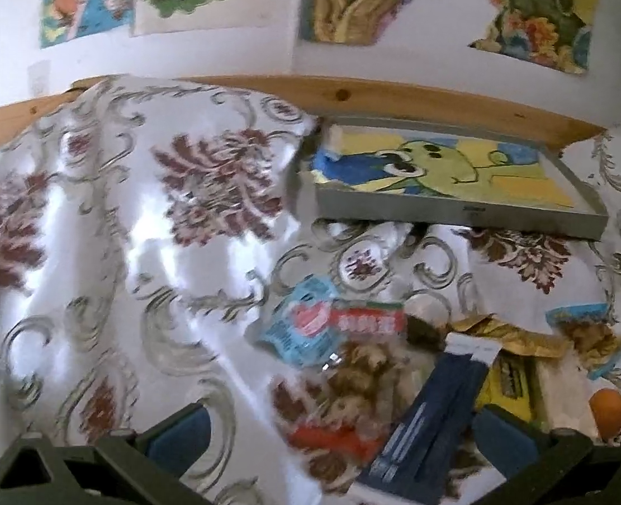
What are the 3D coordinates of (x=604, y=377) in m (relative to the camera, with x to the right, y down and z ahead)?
(0.255, 0.102, 0.281)

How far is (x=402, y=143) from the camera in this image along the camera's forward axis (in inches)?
24.12

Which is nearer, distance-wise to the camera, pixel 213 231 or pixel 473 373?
pixel 473 373

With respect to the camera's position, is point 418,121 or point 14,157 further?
point 418,121

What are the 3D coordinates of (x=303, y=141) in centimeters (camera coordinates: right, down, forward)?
(-1.1, -15.1, 55.1)

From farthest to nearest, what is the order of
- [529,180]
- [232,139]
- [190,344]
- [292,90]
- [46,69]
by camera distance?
[46,69], [292,90], [529,180], [232,139], [190,344]

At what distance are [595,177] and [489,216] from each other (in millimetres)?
228

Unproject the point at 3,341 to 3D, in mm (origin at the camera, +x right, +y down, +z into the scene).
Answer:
(-206, 50, 214)

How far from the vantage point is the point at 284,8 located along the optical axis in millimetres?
628

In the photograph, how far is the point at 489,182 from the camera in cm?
52.8

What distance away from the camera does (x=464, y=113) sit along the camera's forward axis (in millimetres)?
609

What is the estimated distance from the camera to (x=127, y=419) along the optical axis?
0.213 meters

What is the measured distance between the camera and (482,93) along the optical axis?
2.145 ft

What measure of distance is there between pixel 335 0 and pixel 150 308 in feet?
1.976

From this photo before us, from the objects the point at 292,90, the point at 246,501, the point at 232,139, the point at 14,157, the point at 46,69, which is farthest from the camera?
the point at 46,69

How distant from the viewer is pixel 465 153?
0.598 meters

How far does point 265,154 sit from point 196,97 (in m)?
0.131

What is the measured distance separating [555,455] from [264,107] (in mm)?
539

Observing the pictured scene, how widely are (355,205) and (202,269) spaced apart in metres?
0.173

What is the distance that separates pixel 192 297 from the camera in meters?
0.329

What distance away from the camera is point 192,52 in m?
0.671

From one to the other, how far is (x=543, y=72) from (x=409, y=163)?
354mm

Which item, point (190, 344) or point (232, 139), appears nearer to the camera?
point (190, 344)
